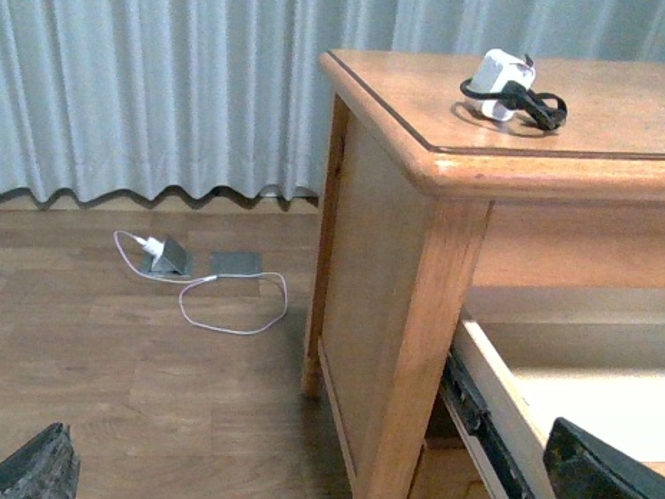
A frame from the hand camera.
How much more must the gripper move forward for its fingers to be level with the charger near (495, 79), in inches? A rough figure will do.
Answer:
13 inches.
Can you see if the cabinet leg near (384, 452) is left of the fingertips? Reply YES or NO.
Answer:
NO.
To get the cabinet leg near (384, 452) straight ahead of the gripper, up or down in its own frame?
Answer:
Down.
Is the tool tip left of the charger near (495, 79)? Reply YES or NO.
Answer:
YES.
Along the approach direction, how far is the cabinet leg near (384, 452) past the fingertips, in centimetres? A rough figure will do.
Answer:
29 centimetres.
